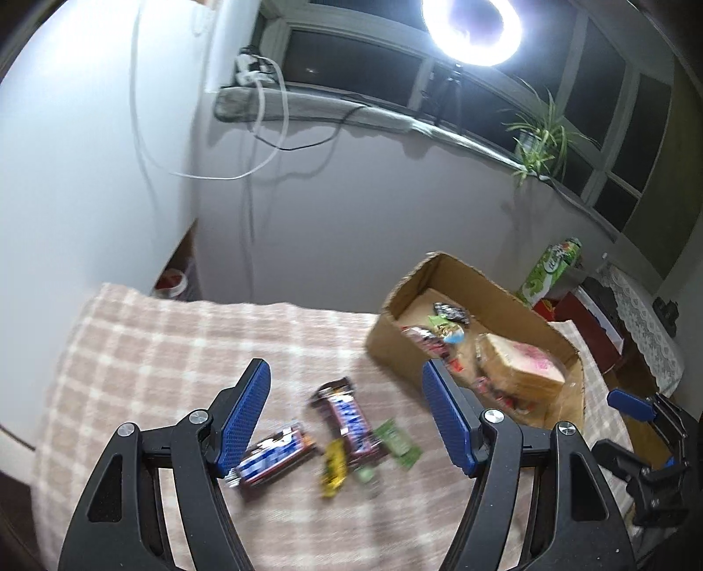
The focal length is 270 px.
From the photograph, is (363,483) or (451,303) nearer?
(363,483)

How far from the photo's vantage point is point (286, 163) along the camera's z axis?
53.4 cm

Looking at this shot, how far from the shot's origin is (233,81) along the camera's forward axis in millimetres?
499

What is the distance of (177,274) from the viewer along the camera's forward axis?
0.583m

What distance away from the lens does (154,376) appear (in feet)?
0.613

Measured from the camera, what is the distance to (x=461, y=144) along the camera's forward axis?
1.700ft

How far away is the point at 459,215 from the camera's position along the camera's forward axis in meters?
0.655

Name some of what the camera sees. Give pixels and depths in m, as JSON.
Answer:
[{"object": "yellow-wrapped candy", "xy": [333, 468], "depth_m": 0.163}, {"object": "checked tablecloth", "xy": [175, 352], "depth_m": 0.211}, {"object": "open cardboard box", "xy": [475, 281], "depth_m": 0.325}, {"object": "small green packet", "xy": [398, 444], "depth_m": 0.201}]

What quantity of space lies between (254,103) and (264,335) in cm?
46.5

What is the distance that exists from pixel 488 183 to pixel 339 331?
1.922 feet

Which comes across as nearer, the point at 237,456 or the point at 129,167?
the point at 237,456

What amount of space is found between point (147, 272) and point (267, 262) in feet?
1.176

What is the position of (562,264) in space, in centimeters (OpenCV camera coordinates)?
(72.8, -9.4, 69.3)

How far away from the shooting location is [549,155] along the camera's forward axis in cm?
46.4

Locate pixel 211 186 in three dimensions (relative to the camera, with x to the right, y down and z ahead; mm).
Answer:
(-315, -247, 544)

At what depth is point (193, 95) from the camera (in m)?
0.360

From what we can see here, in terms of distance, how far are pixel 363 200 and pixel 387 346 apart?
45.8cm

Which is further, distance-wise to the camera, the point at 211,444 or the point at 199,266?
the point at 199,266
